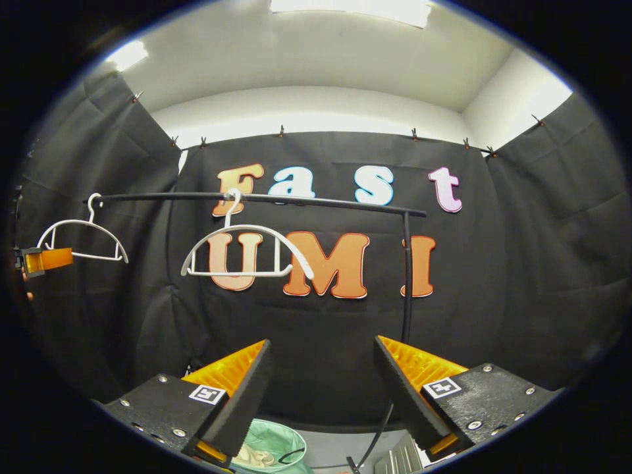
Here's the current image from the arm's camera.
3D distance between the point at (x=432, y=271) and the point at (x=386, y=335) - 412 mm
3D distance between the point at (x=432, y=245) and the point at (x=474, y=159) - 856 mm
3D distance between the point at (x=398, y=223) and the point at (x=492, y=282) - 689 mm
